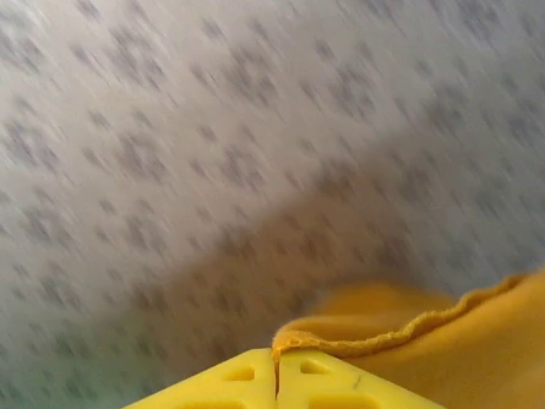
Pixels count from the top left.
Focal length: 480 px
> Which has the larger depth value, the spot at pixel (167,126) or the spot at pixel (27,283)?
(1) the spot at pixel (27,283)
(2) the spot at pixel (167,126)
(1)
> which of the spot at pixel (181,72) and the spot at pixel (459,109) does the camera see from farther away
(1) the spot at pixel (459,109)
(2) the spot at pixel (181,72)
(1)
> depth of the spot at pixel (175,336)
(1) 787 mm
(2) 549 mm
(2)
